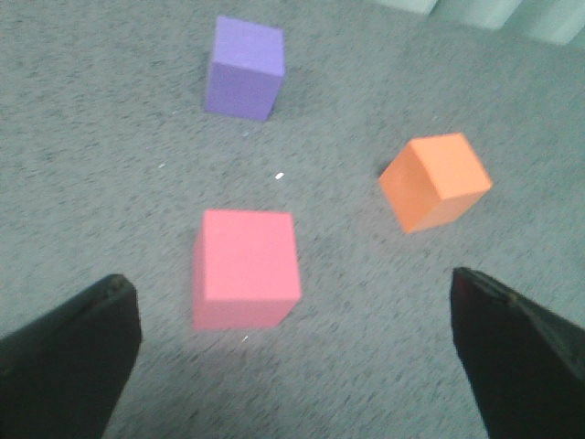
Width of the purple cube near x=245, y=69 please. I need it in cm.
6.1 centimeters
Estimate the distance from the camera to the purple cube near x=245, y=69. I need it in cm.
37.5 centimeters
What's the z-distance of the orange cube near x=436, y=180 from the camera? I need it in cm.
36.9 centimeters
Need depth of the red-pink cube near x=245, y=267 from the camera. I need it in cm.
27.8 centimeters
